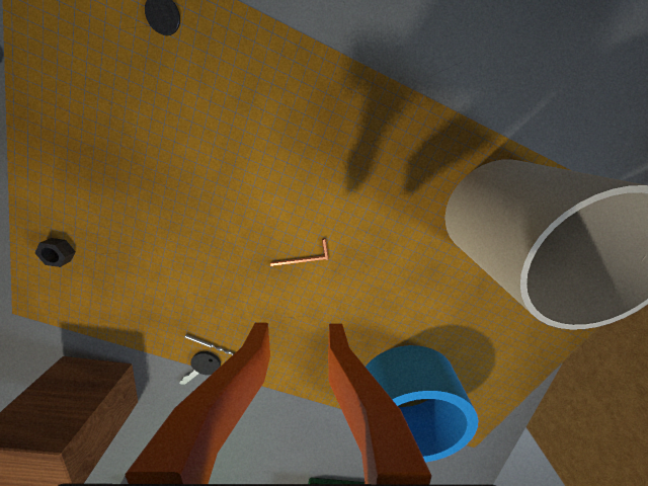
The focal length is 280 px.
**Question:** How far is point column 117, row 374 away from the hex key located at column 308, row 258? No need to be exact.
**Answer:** 213 millimetres

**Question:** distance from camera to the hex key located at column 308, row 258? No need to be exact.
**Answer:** 221 millimetres

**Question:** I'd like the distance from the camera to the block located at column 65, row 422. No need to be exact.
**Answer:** 214 millimetres

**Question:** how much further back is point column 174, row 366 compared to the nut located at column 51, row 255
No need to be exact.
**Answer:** 53 millimetres

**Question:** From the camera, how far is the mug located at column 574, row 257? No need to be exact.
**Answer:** 174 millimetres

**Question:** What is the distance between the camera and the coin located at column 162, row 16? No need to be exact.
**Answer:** 160 millimetres

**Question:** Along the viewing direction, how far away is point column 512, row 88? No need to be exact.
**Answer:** 176 millimetres

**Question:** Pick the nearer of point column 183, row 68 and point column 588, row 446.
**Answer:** point column 183, row 68

